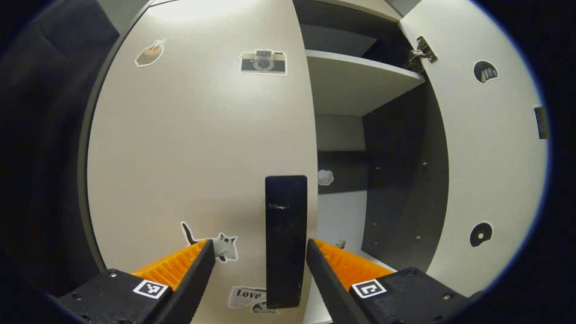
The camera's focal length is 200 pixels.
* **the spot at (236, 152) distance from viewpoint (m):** 0.158
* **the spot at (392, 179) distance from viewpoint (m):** 0.398
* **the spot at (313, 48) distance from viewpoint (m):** 0.403
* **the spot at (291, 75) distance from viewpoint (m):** 0.173
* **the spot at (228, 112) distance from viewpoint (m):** 0.159
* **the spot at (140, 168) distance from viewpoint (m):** 0.140
